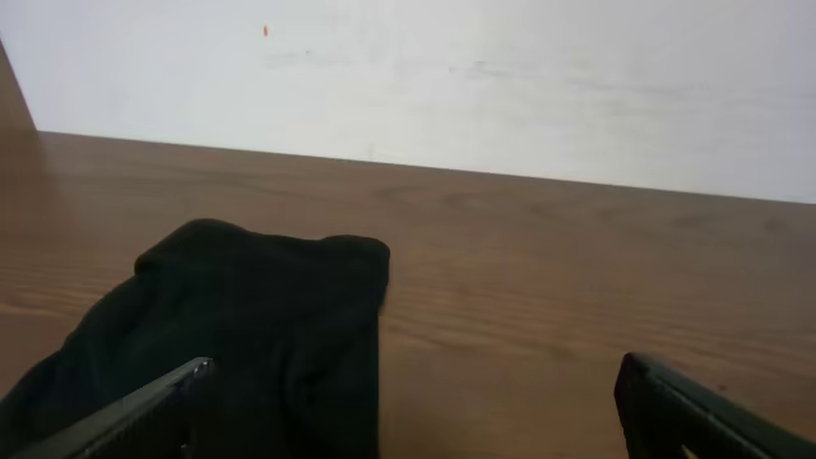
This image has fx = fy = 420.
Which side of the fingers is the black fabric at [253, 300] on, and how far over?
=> In the left-right direction, the black fabric is displaced from the claw by 11.3 cm left.
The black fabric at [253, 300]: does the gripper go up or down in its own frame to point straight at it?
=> In the tool frame, pointing straight at the black fabric at [253, 300] requires the gripper to move down.
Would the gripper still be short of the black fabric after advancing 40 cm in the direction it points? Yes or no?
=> no
